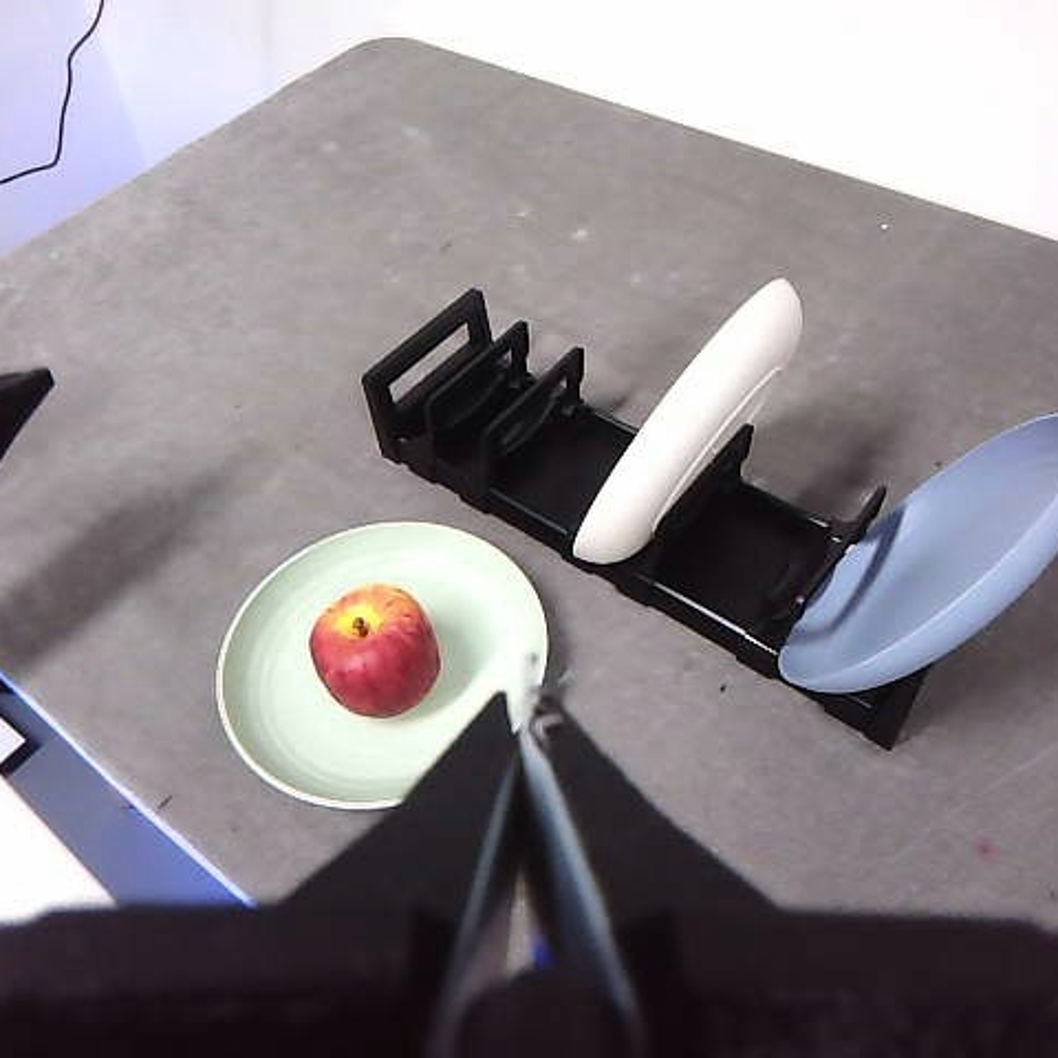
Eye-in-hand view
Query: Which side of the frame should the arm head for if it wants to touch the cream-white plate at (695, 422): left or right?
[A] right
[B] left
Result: A
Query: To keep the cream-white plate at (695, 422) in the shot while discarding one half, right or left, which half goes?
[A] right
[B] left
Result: B
